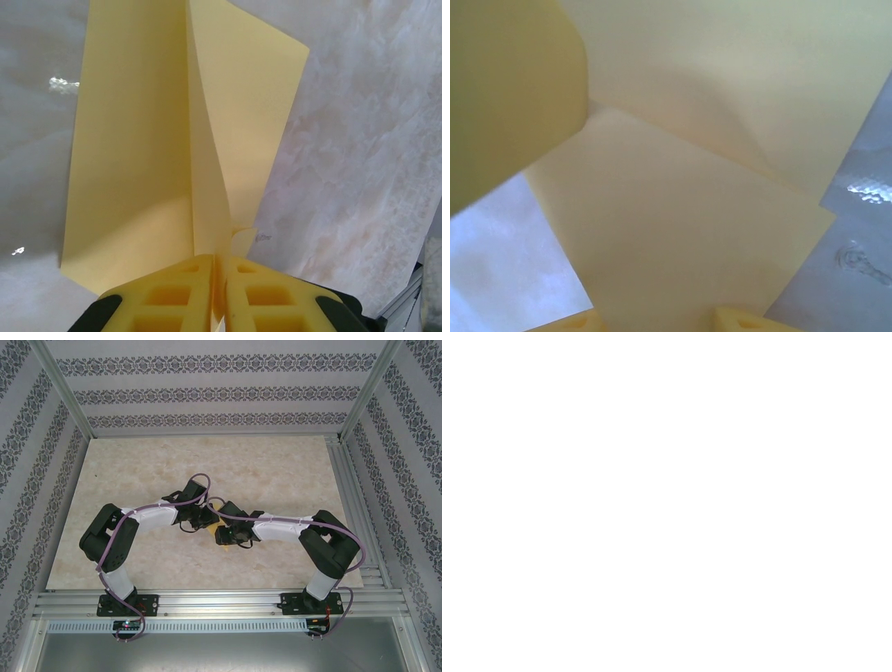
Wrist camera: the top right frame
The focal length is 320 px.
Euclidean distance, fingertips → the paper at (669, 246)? About 22 millimetres straight-line.
